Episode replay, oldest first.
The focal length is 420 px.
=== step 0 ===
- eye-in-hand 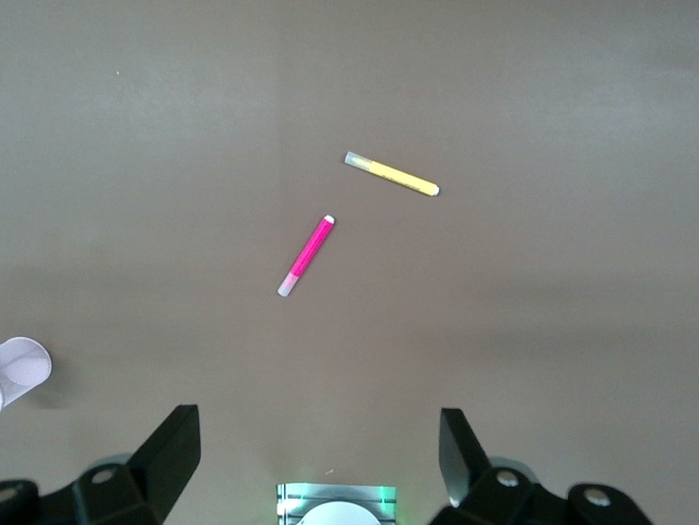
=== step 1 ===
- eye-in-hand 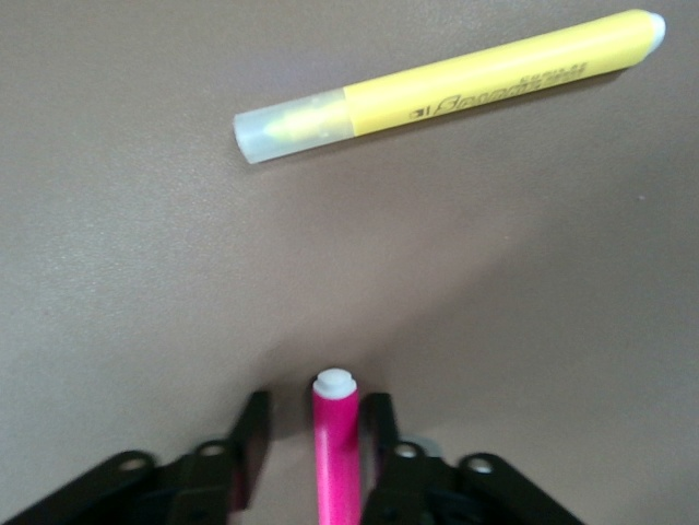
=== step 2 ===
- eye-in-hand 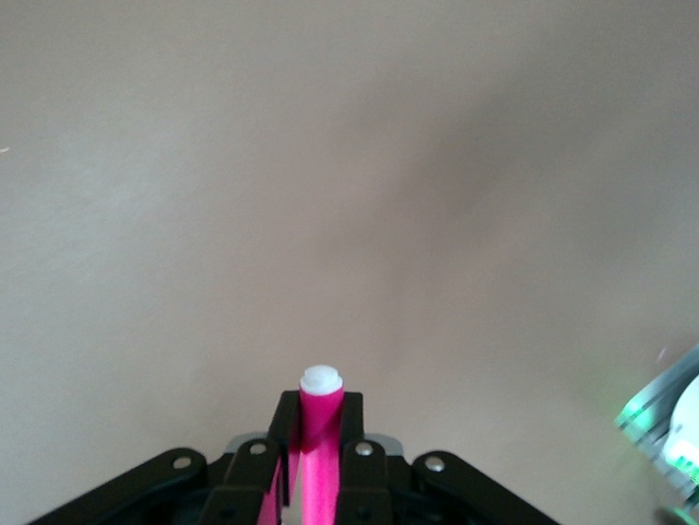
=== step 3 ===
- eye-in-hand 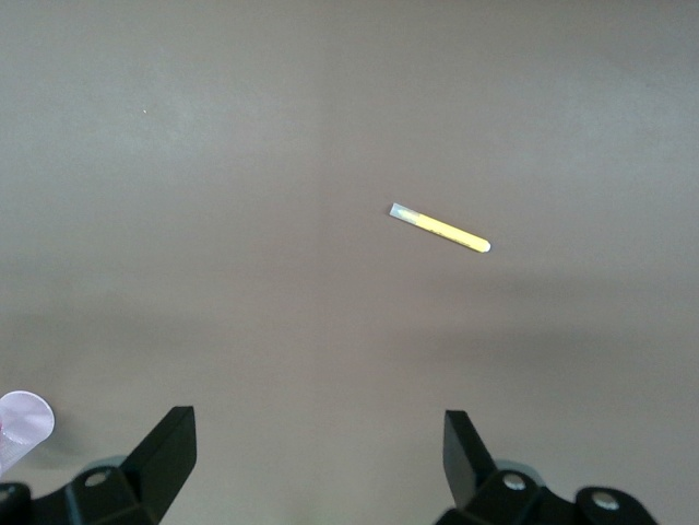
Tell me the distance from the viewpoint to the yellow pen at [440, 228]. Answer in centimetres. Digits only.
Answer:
52
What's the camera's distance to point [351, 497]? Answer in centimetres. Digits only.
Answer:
61
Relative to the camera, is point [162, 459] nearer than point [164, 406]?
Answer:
yes
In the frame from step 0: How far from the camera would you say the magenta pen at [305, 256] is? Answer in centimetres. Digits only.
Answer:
60
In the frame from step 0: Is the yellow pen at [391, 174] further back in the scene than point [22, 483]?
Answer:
yes
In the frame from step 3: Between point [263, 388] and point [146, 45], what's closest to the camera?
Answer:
point [146, 45]
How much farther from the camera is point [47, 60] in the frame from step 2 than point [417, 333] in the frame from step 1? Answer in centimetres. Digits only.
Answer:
16
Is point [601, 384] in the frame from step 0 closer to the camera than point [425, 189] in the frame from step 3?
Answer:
no
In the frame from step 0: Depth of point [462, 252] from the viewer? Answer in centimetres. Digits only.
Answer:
59
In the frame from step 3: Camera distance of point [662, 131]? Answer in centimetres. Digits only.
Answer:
50
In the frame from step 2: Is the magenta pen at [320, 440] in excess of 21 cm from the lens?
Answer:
no
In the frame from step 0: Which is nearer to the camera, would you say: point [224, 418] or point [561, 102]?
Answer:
point [561, 102]
